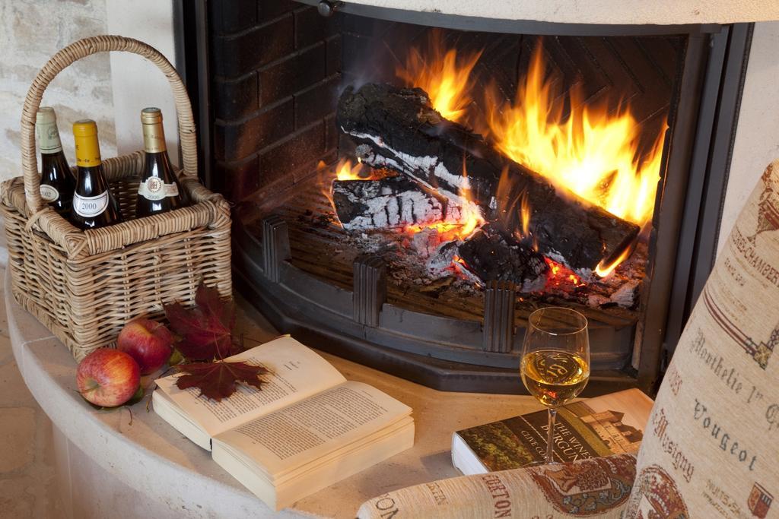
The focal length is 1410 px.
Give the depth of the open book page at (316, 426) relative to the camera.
5.6 feet.
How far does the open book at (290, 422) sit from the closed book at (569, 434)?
1.1 feet.
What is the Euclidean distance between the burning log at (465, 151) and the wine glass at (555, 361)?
1.8 feet.
